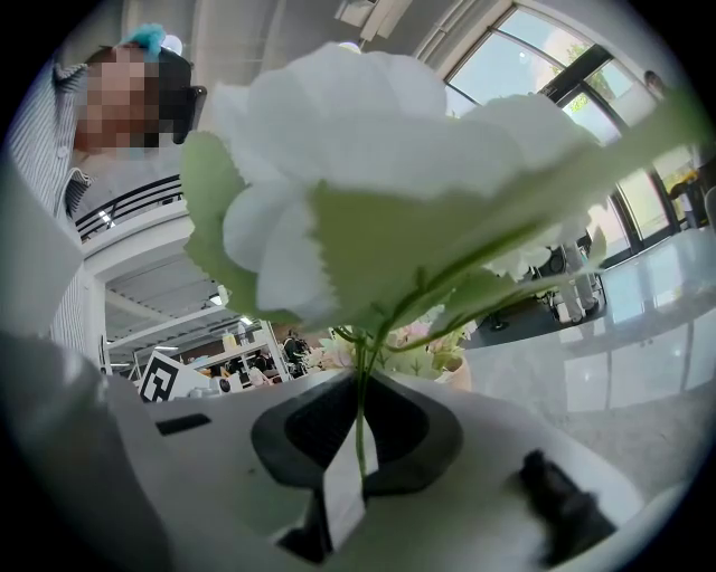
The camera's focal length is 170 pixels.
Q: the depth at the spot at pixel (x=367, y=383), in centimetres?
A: 9.4 centimetres
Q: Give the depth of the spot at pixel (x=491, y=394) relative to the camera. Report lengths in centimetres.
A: 28.5 centimetres
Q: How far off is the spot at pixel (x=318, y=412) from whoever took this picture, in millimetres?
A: 65 millimetres
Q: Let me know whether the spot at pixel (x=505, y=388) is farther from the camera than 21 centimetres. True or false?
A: true
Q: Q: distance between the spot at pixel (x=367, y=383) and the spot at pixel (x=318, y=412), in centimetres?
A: 3.7 centimetres
